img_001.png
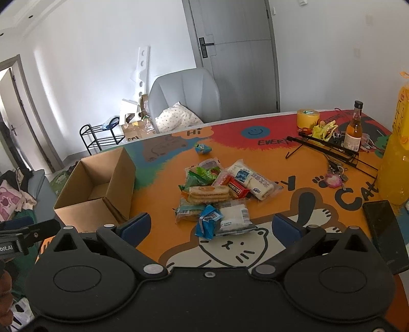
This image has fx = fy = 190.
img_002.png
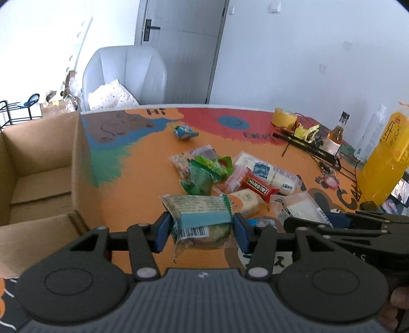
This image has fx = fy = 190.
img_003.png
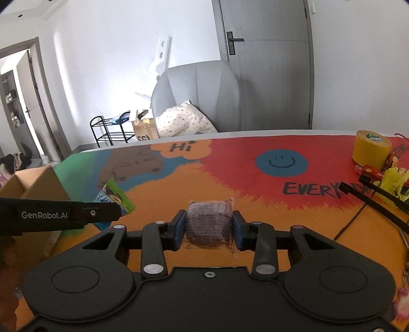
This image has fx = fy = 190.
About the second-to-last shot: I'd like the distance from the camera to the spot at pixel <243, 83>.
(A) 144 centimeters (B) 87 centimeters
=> (A)
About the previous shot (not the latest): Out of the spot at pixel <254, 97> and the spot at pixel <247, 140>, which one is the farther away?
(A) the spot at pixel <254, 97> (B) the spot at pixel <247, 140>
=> (A)
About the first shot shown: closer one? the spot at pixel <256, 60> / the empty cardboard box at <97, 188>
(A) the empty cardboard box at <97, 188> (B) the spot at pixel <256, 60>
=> (A)
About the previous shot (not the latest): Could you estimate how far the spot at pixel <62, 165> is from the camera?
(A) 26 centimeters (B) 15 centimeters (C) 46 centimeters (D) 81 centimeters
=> (A)
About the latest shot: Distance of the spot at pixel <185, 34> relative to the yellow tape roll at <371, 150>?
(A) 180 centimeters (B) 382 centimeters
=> (A)
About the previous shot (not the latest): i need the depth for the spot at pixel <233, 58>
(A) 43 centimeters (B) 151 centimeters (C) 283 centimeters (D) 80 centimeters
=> (B)
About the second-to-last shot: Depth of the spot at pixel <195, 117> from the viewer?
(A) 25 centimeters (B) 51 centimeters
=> (B)
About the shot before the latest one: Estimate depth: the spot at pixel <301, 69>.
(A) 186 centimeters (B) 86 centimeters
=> (B)
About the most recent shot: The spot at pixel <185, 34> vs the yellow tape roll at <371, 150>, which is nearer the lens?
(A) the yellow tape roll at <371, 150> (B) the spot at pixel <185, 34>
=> (A)
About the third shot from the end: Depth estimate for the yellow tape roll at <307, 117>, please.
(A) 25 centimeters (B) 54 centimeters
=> (B)
